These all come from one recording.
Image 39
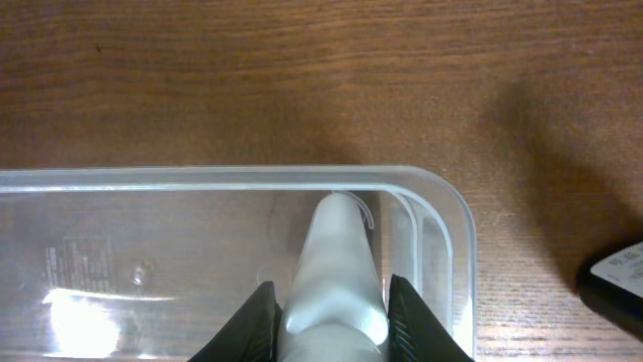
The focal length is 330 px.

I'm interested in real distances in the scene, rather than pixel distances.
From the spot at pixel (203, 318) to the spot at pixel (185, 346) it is 2cm.
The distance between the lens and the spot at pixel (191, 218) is 20cm.
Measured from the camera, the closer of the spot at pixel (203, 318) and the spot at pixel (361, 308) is the spot at pixel (361, 308).
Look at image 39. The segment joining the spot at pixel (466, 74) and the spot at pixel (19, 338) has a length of 32cm.
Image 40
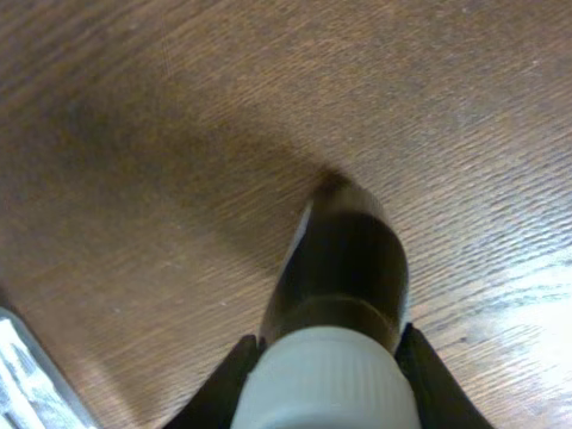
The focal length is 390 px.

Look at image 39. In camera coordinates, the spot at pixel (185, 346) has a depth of 20cm.
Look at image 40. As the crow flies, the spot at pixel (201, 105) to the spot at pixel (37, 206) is 8cm.
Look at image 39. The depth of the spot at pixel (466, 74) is 18cm.
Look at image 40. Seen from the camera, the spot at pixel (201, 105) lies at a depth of 15cm.
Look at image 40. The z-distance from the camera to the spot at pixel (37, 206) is 17cm.
